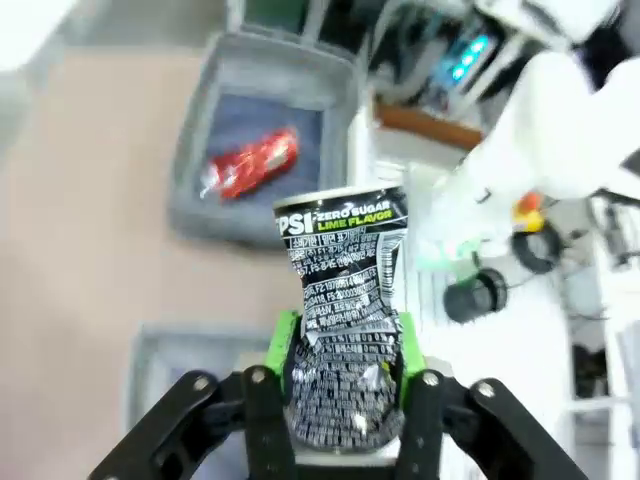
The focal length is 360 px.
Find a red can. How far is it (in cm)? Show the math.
Location: (251, 165)
Opposite edges: (240, 148), (258, 186)
Apparent size = sqrt((258 - 240)**2 + (186 - 148)**2) = 42 px
Actual size ~ 5.5 cm
Depth = focal length * actual size / apparent size = 360 * 5.5 / 42 = 47.1 cm
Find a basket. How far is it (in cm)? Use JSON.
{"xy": [197, 150], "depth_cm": 46.3}
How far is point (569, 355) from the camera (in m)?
0.678
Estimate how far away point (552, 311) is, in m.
0.708
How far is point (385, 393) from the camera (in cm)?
12.2
